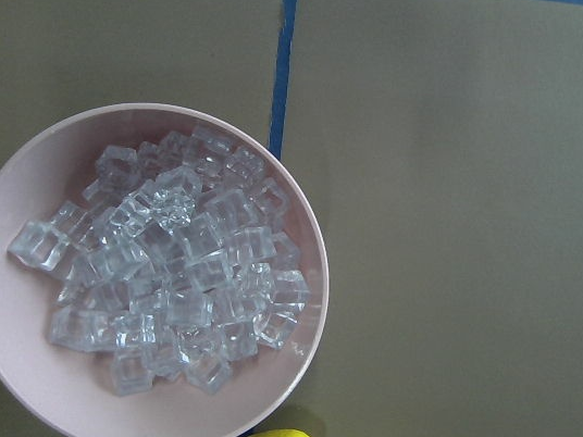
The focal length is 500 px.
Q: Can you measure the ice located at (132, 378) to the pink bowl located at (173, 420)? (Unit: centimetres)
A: Roughly 4.1 cm.
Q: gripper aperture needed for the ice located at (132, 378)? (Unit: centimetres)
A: Roughly 2.4 cm.
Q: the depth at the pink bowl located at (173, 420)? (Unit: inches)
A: Roughly 12.5 in.
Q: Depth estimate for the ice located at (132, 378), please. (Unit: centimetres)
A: Roughly 33.4 cm.
